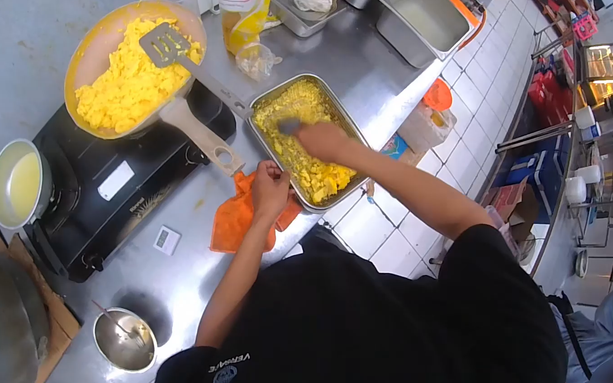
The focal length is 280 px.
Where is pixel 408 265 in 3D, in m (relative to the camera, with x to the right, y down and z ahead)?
(0.647, 0.459, 1.616)

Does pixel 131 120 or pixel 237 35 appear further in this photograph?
pixel 237 35

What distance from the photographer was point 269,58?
2.122 feet

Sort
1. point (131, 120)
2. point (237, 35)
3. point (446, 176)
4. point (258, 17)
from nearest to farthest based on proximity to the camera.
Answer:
point (131, 120)
point (258, 17)
point (237, 35)
point (446, 176)

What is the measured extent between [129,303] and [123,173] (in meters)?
0.340

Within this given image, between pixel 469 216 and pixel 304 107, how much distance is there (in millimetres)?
477

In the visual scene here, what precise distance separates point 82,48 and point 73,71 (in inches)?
2.10

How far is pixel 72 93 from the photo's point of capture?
384mm

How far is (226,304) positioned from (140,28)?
571 millimetres

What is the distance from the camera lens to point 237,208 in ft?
2.043

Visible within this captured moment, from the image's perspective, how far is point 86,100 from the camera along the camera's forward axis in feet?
1.326

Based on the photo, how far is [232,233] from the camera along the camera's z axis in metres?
0.625

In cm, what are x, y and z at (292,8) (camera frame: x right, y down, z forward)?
(-2.3, -49.0, 62.8)

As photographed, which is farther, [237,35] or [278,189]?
[237,35]

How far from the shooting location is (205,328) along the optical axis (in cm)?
39.4

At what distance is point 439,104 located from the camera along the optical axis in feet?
4.582

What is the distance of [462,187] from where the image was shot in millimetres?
1803

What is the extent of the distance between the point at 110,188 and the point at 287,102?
1.516 ft

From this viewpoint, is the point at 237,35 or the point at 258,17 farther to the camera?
the point at 237,35

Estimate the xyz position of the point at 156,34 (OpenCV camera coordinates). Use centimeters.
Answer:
(-29.3, -31.9, 43.2)

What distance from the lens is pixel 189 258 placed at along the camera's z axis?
59.5 cm

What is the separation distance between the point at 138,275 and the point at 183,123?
1.349 feet

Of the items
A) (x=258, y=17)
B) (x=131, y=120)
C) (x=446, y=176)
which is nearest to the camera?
(x=131, y=120)
